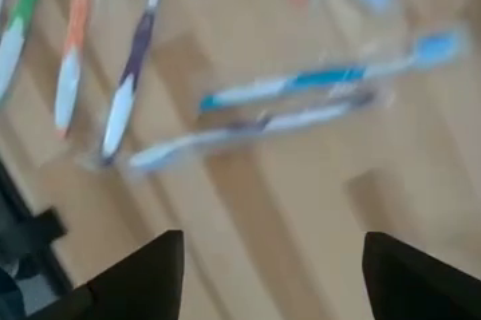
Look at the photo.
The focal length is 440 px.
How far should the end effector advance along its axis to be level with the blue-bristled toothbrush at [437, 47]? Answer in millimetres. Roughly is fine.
227 mm
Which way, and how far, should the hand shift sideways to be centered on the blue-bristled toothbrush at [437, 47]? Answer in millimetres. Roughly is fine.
135 mm right
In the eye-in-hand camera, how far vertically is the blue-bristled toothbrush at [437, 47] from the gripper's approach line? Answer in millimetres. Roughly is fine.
32 mm up
